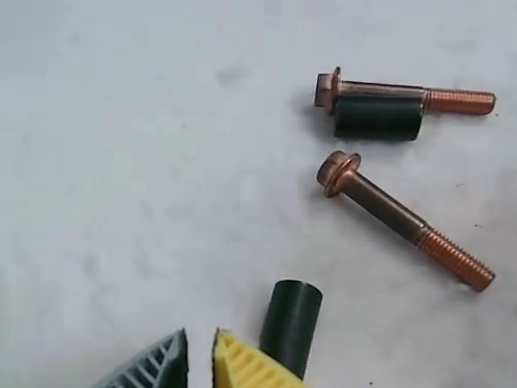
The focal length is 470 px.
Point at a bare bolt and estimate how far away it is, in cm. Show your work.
Location: (402, 220)
Opposite edges: (325, 161), (475, 290)
Span in the image = √((475 - 325)² + (290 - 161)²) = 198 px
Physical span ≈ 7.2 cm
Depth = focal length × physical span / span in the image = 470 × 7.2 / 198 = 17.1 cm
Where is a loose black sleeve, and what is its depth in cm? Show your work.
Location: (291, 324)
Opposite edges: (264, 321), (312, 332)
Span in the image = √((312 - 264)² + (332 - 321)²) = 49 px
Physical span ≈ 1.7 cm
Depth = focal length × physical span / span in the image = 470 × 1.7 / 49 = 16.3 cm
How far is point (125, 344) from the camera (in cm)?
18.0
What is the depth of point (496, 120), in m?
0.20
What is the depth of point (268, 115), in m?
0.22
